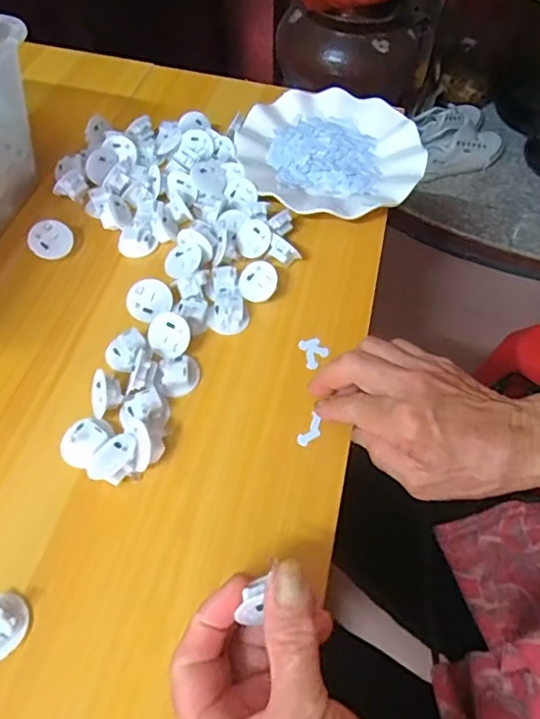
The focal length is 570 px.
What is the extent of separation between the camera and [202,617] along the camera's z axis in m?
0.301

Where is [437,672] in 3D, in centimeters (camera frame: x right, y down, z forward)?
(11.1, 20.1, 39.9)

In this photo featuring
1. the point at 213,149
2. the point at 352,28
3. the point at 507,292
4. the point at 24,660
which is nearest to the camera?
the point at 24,660

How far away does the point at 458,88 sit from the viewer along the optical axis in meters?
1.272

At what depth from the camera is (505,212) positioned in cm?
112.5

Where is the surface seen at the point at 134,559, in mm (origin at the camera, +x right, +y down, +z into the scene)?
(-79, 116, 373)

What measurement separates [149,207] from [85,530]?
0.265 m

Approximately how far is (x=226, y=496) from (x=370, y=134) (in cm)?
39.1

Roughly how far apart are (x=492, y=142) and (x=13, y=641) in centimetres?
121.8

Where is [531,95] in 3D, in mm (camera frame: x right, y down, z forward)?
(615, -618, 1216)

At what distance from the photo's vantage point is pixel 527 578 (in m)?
0.440

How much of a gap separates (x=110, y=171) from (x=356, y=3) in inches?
29.41

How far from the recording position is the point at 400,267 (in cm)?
115.6

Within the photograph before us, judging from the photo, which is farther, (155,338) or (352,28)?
(352,28)

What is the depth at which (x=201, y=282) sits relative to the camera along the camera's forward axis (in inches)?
17.92

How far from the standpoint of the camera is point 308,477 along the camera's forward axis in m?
0.392

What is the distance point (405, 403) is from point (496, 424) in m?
0.056

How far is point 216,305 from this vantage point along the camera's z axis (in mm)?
455

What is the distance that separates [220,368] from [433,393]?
16.5 centimetres

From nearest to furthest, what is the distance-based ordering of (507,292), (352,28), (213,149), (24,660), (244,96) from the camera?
1. (24,660)
2. (213,149)
3. (244,96)
4. (352,28)
5. (507,292)

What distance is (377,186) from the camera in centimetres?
52.5

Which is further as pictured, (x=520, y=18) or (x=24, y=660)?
(x=520, y=18)

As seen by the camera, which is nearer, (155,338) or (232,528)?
(232,528)
